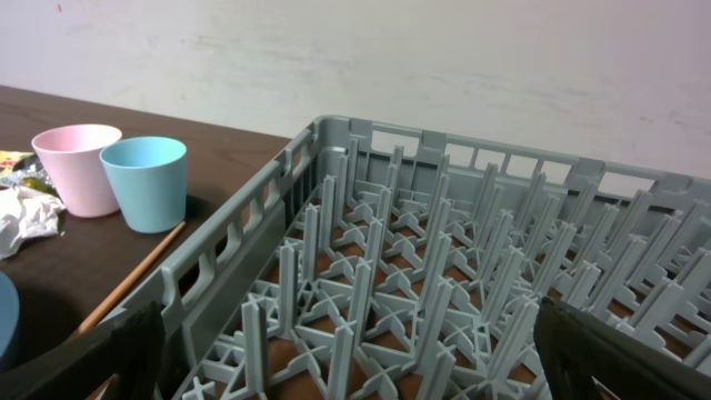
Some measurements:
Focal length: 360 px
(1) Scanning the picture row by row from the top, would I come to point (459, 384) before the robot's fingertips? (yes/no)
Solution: No.
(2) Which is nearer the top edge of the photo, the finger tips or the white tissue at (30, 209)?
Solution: The white tissue at (30, 209).
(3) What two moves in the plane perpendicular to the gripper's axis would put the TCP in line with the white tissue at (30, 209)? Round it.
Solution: Left by 32 cm, then down by 9 cm.
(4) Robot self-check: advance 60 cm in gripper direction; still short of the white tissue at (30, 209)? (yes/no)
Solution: No.
